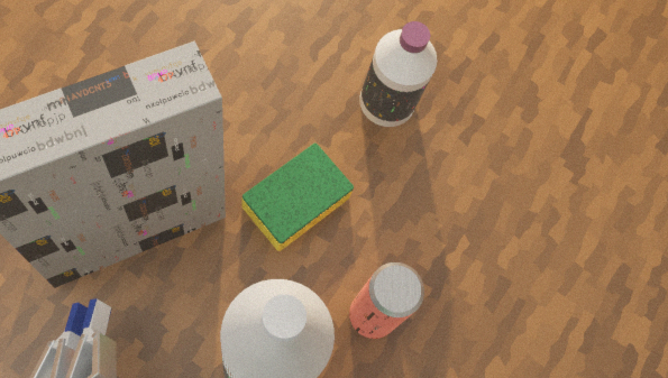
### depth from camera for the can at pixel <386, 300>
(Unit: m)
0.704

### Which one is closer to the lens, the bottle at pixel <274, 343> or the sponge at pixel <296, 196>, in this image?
bottle

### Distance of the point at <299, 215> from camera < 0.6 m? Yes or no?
No.

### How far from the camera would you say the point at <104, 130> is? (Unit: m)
0.553

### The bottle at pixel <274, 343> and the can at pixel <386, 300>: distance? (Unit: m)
0.199

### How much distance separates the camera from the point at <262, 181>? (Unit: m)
0.833

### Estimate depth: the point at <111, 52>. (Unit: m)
0.904

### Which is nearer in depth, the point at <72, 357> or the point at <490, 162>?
point at <72, 357>

